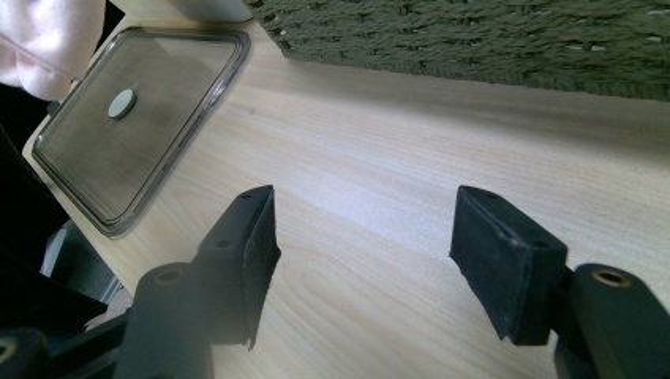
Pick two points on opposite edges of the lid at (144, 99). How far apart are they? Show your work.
True size: about 20.5 cm
Opposite edges: (71, 198), (197, 30)
Apparent size = sqrt((197 - 71)^2 + (198 - 30)^2) = 210 px
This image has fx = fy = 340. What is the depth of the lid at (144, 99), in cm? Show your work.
Depth = focal length * true size / apparent size = 340 * 20.5 / 210 = 33.2 cm
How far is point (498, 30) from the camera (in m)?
0.139
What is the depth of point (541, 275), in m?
0.067
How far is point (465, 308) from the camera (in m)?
0.131
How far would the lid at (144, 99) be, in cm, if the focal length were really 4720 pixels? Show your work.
Depth = focal length * true size / apparent size = 4720 * 20.5 / 210 = 460.8 cm
